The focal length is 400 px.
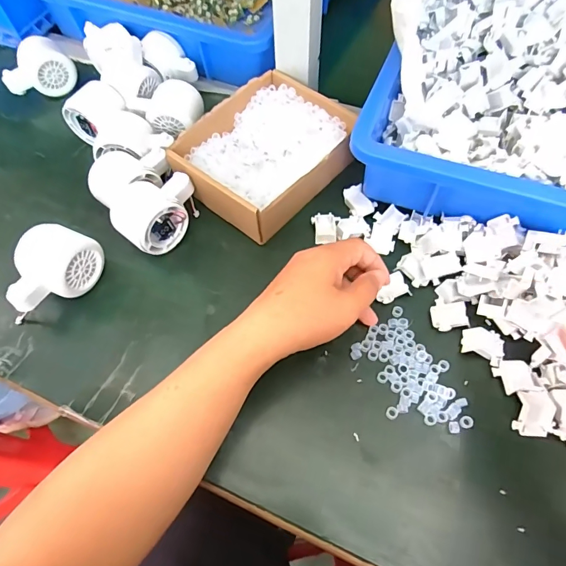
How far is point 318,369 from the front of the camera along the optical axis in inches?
13.72

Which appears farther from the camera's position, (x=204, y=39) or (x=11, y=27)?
(x=11, y=27)

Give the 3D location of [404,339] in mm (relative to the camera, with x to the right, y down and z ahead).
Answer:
(106, 49, 354)

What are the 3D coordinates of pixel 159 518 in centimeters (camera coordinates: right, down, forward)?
(-8.4, 16.0, 27.6)

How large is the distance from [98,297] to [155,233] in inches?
3.29

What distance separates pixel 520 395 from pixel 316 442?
6.48 inches

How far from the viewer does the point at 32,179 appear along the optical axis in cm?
46.9

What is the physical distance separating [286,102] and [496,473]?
1.351 feet

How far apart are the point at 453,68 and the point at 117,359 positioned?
17.91 inches

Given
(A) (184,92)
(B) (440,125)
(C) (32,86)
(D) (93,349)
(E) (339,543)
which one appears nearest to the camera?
(E) (339,543)

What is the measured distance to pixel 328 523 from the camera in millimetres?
290

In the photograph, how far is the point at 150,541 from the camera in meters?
0.27

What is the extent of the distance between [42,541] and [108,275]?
0.23 meters

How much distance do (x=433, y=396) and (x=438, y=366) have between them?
1.11 inches

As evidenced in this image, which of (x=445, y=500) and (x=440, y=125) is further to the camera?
(x=440, y=125)

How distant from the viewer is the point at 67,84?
53.5 cm

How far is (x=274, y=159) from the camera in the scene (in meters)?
0.46

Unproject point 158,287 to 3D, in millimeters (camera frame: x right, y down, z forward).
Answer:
(-121, 5, 394)

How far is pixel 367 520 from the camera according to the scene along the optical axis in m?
0.29

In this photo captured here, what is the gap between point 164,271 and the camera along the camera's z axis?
0.41 metres

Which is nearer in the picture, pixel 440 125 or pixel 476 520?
pixel 476 520

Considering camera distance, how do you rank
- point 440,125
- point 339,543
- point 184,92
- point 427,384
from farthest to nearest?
point 184,92, point 440,125, point 427,384, point 339,543

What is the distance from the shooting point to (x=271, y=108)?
0.46m
